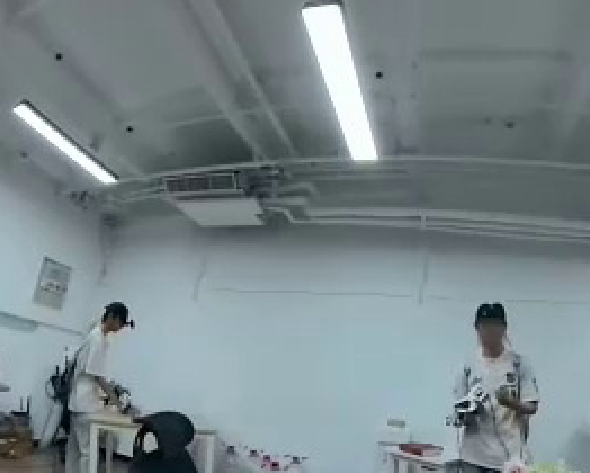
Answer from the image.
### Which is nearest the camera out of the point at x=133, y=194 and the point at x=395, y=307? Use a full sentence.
Of the two, the point at x=133, y=194 and the point at x=395, y=307, the one nearest the camera is the point at x=395, y=307.

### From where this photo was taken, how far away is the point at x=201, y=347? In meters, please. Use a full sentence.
The point at x=201, y=347 has a depth from the camera of 3.85 metres.

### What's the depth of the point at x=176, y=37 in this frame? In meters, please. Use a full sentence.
The point at x=176, y=37 is at a depth of 2.56 metres.

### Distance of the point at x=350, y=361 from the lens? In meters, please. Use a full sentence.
The point at x=350, y=361 appears at a camera distance of 3.13 metres.

